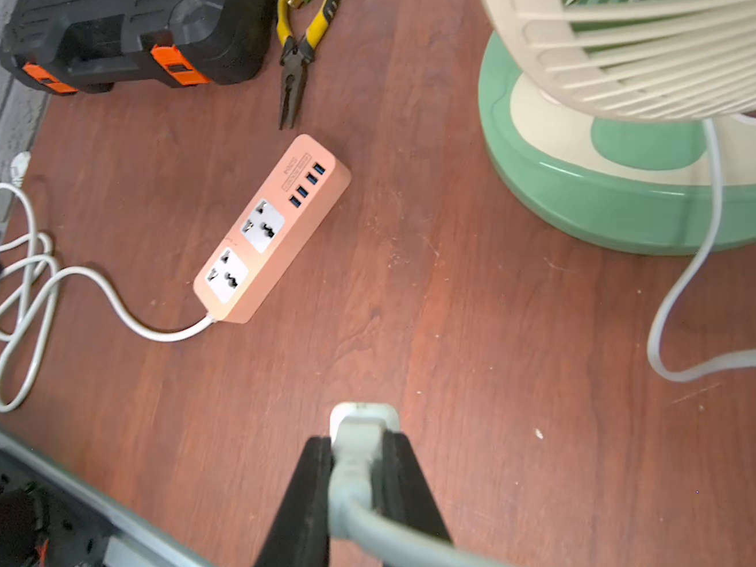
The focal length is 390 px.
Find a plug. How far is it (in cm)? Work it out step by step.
Pixel: (294, 199)
Opposite edges: (210, 314), (329, 151)
Span in the image = √((329 - 210)² + (314 - 151)²) = 202 px
Physical span ≈ 16.0 cm
Depth = focal length · physical span / span in the image = 390 · 16.0 / 202 = 30.9 cm
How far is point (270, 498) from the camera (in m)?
0.302
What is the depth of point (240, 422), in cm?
32.8
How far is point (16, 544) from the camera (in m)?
0.330
